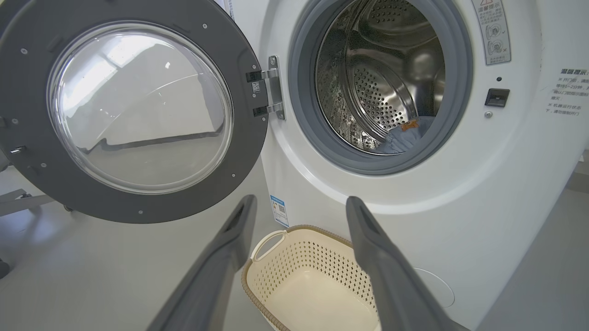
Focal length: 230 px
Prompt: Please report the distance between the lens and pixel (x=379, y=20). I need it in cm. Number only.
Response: 58.1

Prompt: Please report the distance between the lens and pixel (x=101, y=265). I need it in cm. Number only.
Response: 69.6

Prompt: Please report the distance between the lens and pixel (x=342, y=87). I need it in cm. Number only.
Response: 68.8

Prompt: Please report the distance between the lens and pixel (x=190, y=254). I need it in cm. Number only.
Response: 69.7

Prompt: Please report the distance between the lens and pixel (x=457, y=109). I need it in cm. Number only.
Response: 30.1

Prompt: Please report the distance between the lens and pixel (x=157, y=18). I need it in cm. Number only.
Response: 35.4

